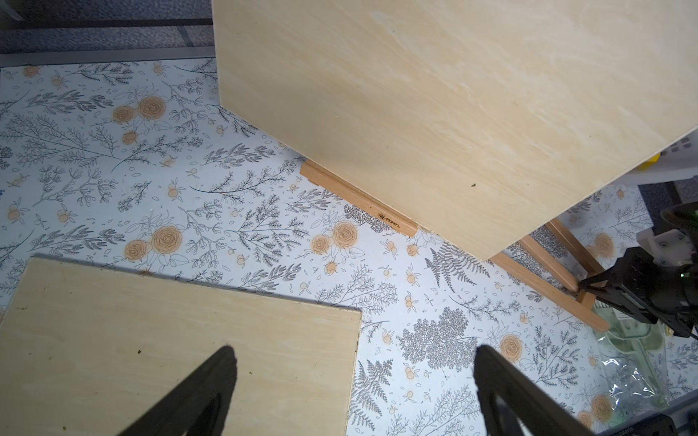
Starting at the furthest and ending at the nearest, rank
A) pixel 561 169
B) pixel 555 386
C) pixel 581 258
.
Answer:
pixel 581 258
pixel 555 386
pixel 561 169

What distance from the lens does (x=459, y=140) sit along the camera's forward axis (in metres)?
0.265

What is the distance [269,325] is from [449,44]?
1.239 ft

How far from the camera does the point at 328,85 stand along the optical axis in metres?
0.277

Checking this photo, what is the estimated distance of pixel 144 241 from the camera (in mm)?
351

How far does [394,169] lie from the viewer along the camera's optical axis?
316 millimetres

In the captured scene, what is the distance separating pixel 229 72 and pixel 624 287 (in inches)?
23.11

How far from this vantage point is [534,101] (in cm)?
22.0

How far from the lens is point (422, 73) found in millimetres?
237

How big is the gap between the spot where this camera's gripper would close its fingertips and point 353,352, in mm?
300

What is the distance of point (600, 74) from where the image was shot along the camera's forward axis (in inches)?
7.66

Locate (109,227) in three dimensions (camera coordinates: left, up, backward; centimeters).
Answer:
(34.6, -1.5, -34.8)

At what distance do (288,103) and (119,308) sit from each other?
33.8cm

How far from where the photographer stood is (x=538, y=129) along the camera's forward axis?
0.765ft

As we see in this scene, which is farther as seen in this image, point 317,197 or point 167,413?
point 317,197

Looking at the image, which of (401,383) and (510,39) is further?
(401,383)

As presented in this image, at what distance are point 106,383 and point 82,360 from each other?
0.132ft

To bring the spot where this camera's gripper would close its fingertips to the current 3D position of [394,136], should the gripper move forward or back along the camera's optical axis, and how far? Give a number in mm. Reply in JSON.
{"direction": "forward", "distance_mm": 193}

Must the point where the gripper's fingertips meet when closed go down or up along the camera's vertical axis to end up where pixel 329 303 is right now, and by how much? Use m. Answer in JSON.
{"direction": "down", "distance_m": 0.075}

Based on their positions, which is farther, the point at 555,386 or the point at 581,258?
the point at 581,258

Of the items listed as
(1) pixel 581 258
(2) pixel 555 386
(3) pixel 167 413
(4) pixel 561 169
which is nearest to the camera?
(3) pixel 167 413

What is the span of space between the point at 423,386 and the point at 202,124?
0.519 meters

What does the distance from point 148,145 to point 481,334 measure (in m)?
0.600

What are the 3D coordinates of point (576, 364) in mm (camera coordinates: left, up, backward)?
(-381, -237, -418)

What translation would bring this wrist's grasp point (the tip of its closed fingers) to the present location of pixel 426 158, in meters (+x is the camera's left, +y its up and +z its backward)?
(-0.088, 0.115, -0.197)

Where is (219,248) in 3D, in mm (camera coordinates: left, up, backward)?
(200, -45, -366)

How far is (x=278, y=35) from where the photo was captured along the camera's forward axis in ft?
0.854
